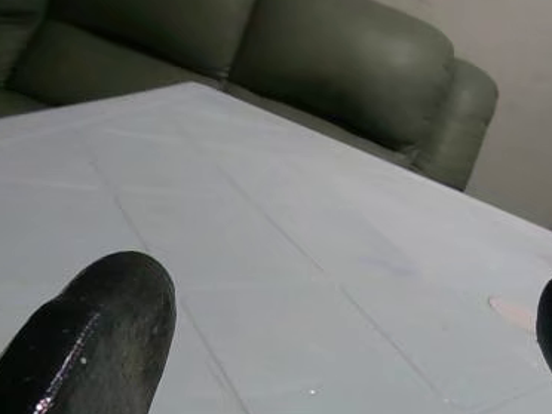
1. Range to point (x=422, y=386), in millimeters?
It's about 293 millimeters away.
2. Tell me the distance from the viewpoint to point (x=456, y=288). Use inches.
Roughly 17.8 inches from the viewpoint.
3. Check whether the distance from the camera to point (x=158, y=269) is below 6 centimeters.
no
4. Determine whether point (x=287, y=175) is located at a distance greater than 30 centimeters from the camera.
yes
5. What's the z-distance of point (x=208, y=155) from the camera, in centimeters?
Maybe 53.9 centimeters.
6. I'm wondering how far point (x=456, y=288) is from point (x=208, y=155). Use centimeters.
Estimated: 24.1 centimeters.
